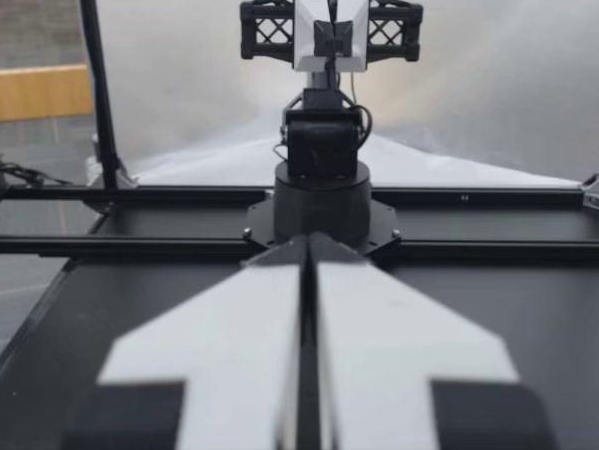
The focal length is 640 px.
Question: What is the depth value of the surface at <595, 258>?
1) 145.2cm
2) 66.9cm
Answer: 2) 66.9cm

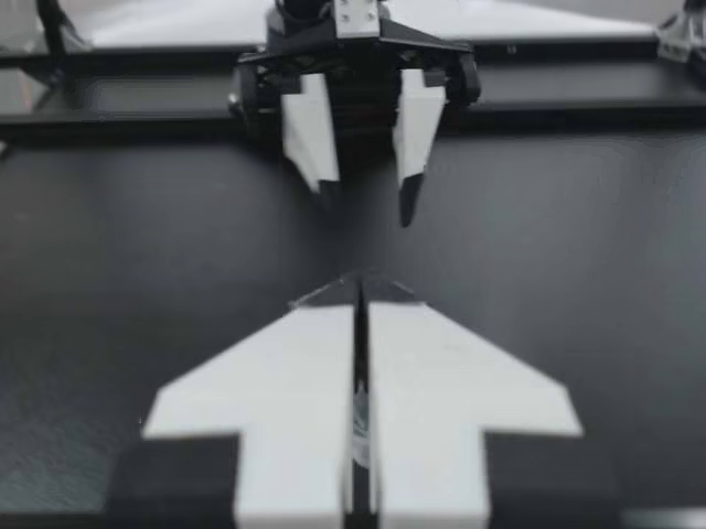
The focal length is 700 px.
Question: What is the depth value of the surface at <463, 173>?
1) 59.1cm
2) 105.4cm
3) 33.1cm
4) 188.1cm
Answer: 1) 59.1cm

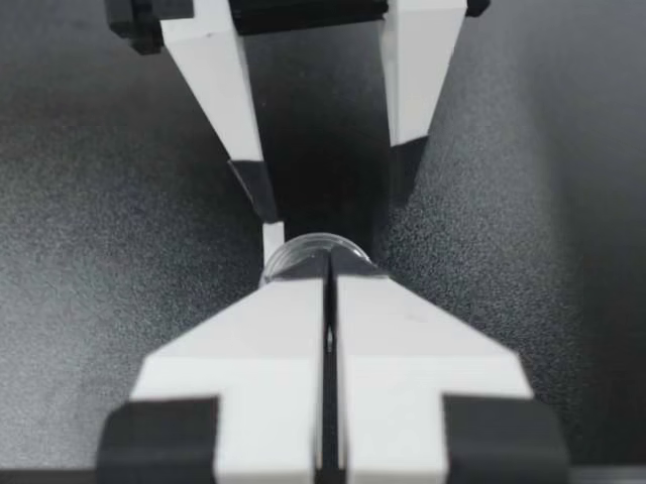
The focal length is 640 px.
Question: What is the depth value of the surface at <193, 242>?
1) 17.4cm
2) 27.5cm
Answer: 2) 27.5cm

